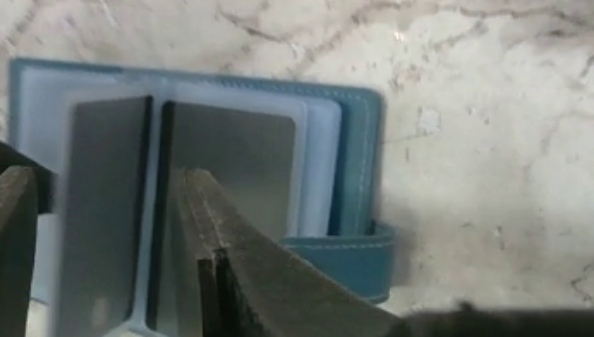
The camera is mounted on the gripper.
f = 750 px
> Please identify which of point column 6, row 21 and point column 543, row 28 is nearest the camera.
point column 543, row 28
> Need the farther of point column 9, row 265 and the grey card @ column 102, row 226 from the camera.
the grey card @ column 102, row 226
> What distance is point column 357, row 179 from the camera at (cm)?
24.5 centimetres
